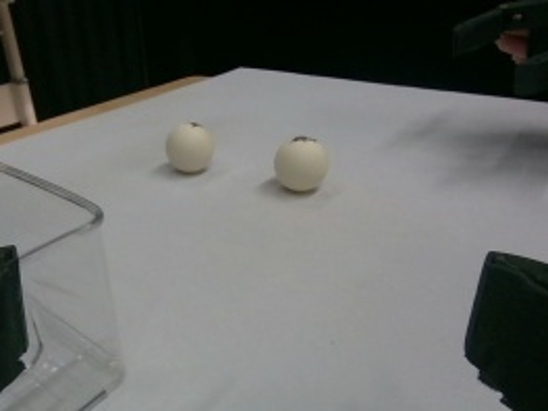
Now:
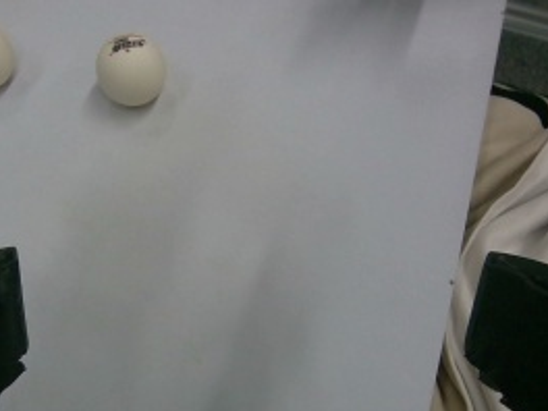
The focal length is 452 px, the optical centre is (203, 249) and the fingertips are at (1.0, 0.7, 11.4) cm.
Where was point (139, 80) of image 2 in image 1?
[308, 166]
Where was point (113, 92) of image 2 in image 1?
[283, 175]
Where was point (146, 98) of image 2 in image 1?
[309, 185]
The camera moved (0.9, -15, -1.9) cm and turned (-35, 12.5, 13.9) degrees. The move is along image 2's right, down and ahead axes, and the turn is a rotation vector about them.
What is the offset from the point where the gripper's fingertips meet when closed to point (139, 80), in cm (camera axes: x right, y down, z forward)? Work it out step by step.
Match in image 1: (308, 166)
Lens distortion: small
Corrected for the turn = (308, 166) rotated by (35, -12.5, -13.9) degrees = (152, -222)
Disparity in y = -222 - 80 = -302 px
Pixels from centre = -222 - 249 = -471 px
Depth = (focal length * move down - pixels from centre * move ahead) / disparity = (452 * (-15) - (-471) * (-1.9)) / (-302) = (-6780 - 894.9) / (-302) = -7674.9 / (-302) = 25.4 cm
Right of the camera = (x - centre x) * depth / focal length = (139 - 203) * 25.4 / 452 = -3.6 cm
Down from the camera = (y - centre y) * depth / focal length = (80 - 249) * 25.4 / 452 = -9.5 cm
Offset = (right, down, depth) - fingertips = (-3.6, -9.5, 25.4) - (1.0, 0.7, 11.4) = (-4.6, -10.2, 14.0) cm
Is that point where the fingertips would close? no
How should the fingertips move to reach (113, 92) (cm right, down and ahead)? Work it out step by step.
Match in image 1: (283, 175)
Lens distortion: small
Corrected for the turn = (283, 175) rotated by (35, -12.5, -13.9) degrees = (122, -199)
Disparity in y = -199 - 92 = -291 px
Pixels from centre = -199 - 249 = -448 px
Depth = (focal length * move down - pixels from centre * move ahead) / disparity = (452 * (-15) - (-448) * (-1.9)) / (-291) = (-6780 - 851.2) / (-291) = -7631.2 / (-291) = 26.2 cm
Right of the camera = (x - centre x) * depth / focal length = (113 - 203) * 26.2 / 452 = -5.2 cm
Down from the camera = (y - centre y) * depth / focal length = (92 - 249) * 26.2 / 452 = -9.1 cm
Offset = (right, down, depth) - fingertips = (-5.2, -9.1, 26.2) - (1.0, 0.7, 11.4) = (-6.2, -9.8, 14.8) cm
Is that point where the fingertips would close? no
